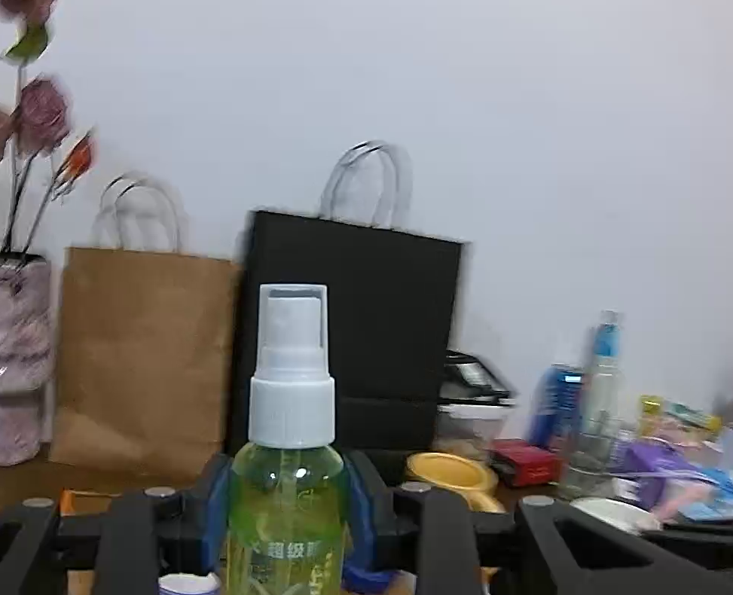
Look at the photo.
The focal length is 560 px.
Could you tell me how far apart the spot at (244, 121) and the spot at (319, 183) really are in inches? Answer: 4.9
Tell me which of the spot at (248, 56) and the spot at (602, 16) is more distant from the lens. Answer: spot at (602, 16)
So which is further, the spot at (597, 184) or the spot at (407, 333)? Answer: spot at (597, 184)
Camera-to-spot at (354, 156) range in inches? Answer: 28.8
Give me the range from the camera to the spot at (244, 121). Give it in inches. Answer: 26.7
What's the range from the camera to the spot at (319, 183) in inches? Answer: 28.4
